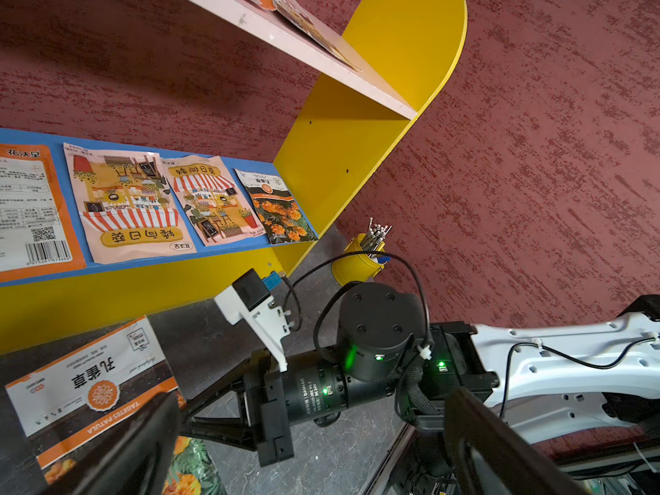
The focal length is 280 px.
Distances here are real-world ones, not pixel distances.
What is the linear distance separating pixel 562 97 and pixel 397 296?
0.651m

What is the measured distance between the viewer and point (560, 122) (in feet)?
2.013

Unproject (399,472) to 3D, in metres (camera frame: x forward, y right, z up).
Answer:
(0.506, 0.121, -0.373)

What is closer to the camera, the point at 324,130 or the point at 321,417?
the point at 321,417

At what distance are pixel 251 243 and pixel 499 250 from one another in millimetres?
607

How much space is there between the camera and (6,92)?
1.218 ft

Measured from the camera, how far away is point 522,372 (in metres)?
0.261

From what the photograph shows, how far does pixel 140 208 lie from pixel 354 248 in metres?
0.470

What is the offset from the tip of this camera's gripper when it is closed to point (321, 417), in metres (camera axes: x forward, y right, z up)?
(0.159, -0.002, -0.095)

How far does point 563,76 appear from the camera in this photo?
0.599 metres

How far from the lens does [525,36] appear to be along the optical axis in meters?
0.622

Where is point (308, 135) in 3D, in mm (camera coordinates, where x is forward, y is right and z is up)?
(546, -44, 208)

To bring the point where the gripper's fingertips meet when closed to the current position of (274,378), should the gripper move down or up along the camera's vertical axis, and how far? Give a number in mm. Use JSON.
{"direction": "down", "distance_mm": 49}

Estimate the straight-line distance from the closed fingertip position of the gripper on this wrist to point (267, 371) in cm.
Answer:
16.1

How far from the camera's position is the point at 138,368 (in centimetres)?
25.4

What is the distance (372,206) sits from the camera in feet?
2.916

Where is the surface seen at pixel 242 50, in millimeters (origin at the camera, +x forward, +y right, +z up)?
(547, -178, 373)

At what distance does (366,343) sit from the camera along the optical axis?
20.3 cm

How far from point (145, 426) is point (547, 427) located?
1.596ft

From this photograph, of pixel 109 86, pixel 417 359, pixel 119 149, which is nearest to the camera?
pixel 417 359

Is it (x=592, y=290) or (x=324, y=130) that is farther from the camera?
(x=592, y=290)

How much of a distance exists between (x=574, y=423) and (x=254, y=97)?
778 mm

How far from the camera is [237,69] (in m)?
0.571

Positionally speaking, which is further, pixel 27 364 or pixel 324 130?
pixel 324 130

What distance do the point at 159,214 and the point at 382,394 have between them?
0.336 meters

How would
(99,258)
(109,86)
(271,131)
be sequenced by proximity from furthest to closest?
(271,131), (109,86), (99,258)

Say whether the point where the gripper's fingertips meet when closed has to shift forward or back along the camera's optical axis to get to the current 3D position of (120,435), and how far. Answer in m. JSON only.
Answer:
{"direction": "back", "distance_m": 0.026}
